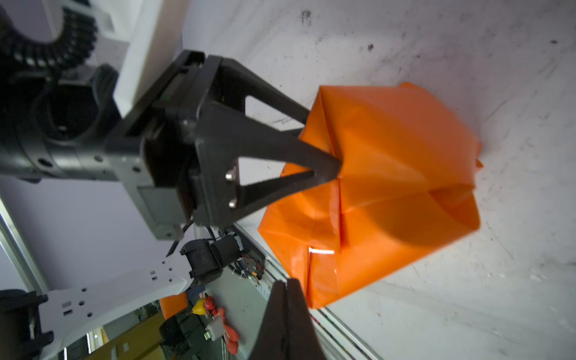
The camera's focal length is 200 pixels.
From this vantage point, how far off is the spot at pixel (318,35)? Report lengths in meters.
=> 0.247 m.
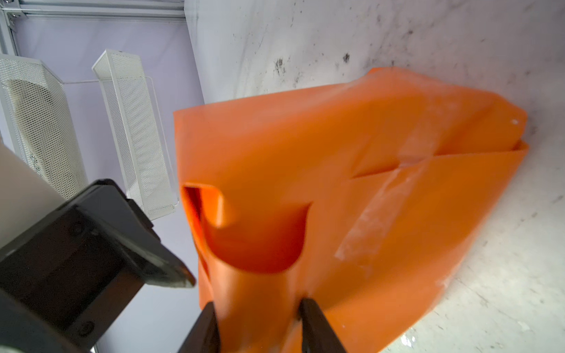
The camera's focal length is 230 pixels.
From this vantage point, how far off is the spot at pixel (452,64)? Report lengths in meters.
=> 0.124 m.
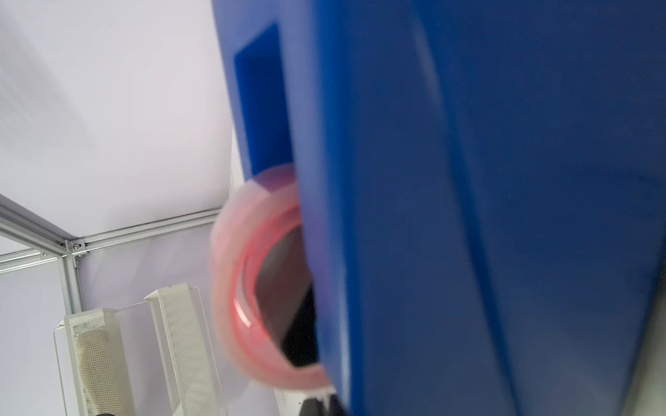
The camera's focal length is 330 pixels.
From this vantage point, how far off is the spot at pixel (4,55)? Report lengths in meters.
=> 0.299 m.
